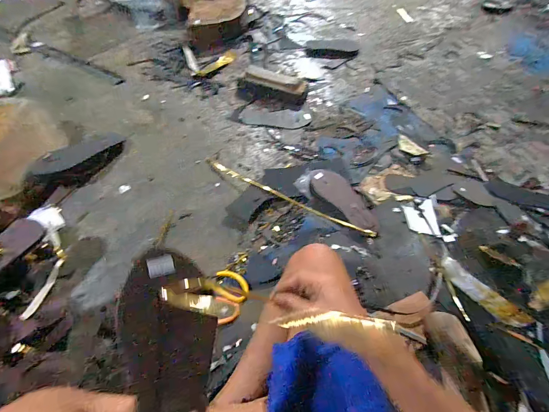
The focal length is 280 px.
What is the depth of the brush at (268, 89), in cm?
99.8
